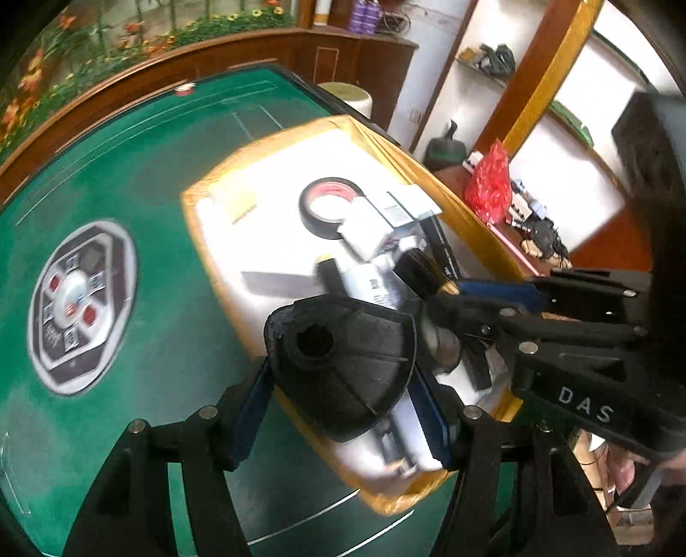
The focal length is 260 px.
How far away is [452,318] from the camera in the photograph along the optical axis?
0.406 feet

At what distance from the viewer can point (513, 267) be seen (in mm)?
179

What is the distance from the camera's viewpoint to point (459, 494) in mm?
43

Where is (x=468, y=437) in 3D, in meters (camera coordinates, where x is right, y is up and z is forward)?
(0.040, -0.046, 0.066)

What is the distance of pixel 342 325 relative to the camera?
110 millimetres

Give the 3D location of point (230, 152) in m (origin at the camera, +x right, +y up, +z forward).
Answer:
(-0.133, 0.165, 0.267)

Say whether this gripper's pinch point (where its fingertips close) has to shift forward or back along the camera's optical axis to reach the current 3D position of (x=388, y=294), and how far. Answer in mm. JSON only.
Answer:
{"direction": "forward", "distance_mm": 42}

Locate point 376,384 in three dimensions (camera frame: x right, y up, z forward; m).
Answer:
(0.014, -0.039, 0.102)

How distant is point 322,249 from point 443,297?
0.118m

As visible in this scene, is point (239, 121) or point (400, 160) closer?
point (400, 160)

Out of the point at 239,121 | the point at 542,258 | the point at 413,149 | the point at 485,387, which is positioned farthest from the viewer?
the point at 413,149

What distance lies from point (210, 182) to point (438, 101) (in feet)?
3.805

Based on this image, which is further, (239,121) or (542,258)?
(542,258)

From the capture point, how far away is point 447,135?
3.584ft

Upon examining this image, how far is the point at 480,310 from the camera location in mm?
110

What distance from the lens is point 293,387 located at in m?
0.099

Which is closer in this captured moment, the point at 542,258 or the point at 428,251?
the point at 428,251

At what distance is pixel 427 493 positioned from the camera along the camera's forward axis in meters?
0.120

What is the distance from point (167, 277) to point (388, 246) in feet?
0.612

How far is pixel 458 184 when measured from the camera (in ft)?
3.018

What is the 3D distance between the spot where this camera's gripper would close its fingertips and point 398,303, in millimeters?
64

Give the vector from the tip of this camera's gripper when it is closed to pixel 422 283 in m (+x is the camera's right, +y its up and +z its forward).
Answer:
(0.048, 0.038, 0.018)

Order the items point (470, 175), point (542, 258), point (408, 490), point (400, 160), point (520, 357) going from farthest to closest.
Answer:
1. point (470, 175)
2. point (542, 258)
3. point (400, 160)
4. point (408, 490)
5. point (520, 357)

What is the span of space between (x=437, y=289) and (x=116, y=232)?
0.991 ft

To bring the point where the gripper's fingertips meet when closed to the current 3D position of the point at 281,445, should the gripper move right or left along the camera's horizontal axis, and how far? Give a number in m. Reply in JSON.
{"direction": "left", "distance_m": 0.041}

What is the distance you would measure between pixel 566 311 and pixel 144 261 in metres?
0.322

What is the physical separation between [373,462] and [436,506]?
76 mm
